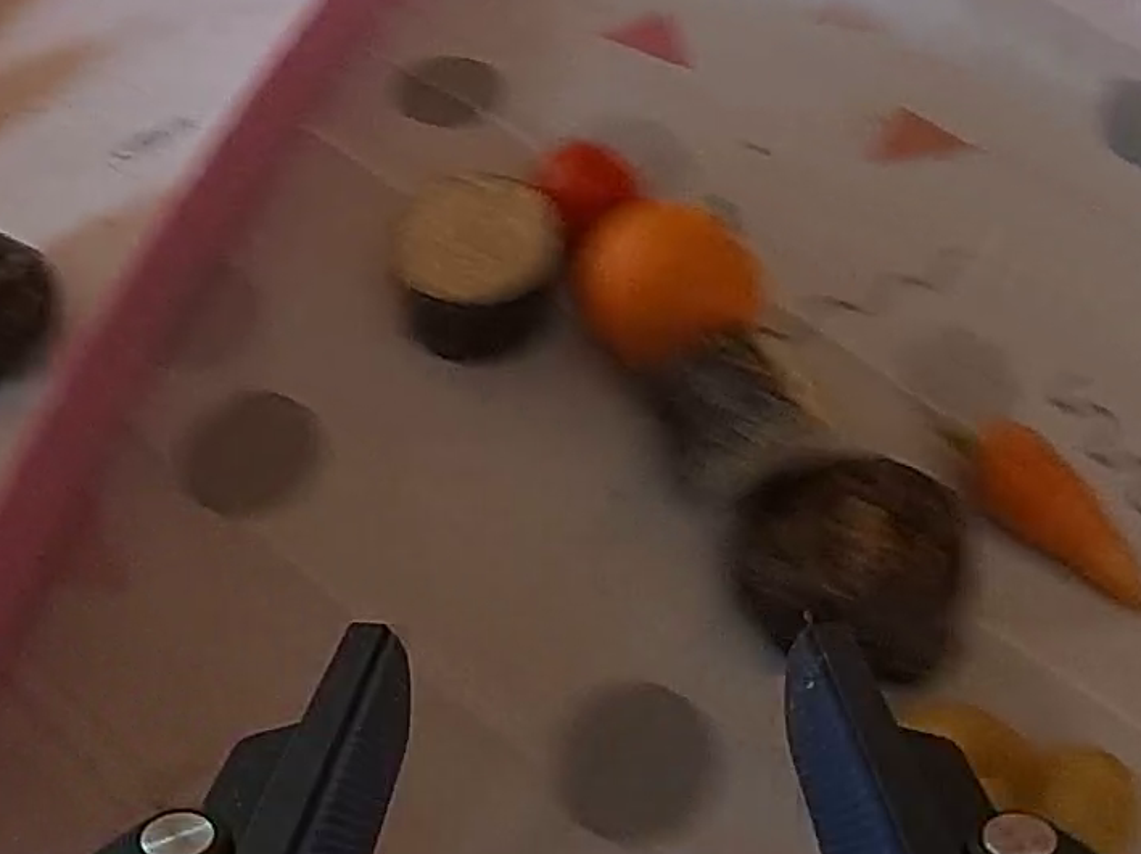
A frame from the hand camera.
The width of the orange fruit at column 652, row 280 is 1.4 inches.
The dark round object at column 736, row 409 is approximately 1.2 inches in width.
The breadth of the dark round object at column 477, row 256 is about 1.4 inches.
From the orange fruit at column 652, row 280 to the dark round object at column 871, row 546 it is 2.7 inches.
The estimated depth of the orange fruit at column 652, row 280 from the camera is 7.9 inches.
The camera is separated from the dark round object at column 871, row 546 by 6.9 inches.
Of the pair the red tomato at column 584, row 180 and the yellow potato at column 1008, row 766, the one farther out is the red tomato.
